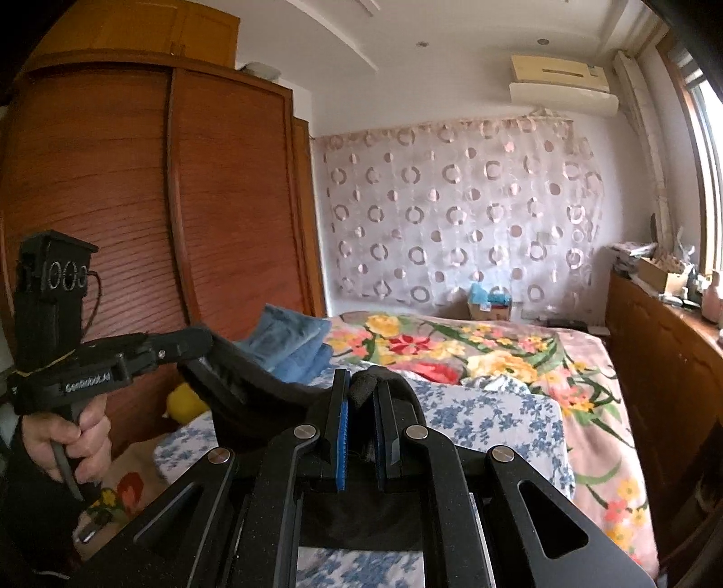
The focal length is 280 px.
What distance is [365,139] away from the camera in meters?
2.018

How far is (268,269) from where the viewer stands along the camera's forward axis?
4.104ft

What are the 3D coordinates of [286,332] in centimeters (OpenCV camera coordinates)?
(-13.5, 4.2, 53.2)

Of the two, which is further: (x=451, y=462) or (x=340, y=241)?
(x=340, y=241)

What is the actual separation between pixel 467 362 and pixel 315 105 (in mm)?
2428

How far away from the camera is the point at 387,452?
0.234ft

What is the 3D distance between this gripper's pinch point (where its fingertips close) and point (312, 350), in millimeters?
456

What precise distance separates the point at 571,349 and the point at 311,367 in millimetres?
1135

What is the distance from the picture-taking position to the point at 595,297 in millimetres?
1608

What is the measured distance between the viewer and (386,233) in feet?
7.213

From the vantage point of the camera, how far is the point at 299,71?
70.45 inches

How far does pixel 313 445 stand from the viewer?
0.073 m

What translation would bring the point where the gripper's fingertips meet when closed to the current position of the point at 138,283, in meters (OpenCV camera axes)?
(-0.691, -0.121, 0.584)

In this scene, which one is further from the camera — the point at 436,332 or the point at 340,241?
the point at 340,241

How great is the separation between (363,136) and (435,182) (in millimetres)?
698

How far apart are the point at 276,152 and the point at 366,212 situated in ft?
3.682

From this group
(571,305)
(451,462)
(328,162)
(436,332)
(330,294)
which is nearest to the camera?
(451,462)

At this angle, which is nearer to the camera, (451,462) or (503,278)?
(451,462)

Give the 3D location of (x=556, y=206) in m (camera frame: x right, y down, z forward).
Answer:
(1.387, -0.728, 1.584)

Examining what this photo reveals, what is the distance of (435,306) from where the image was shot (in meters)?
2.213

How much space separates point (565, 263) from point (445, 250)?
3.039 feet

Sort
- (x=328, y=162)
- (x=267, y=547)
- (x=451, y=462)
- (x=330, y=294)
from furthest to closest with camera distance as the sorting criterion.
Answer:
(x=330, y=294) → (x=328, y=162) → (x=451, y=462) → (x=267, y=547)

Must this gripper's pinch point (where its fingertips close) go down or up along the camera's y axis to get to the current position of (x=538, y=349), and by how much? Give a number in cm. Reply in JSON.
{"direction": "down", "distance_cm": 13.4}

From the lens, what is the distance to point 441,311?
220.5 cm

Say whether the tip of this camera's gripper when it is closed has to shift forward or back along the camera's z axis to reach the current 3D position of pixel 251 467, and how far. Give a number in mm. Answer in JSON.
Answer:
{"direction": "back", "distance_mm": 63}

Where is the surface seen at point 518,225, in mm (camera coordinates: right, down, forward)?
(1135, -604, 1763)

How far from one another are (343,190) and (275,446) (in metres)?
2.390
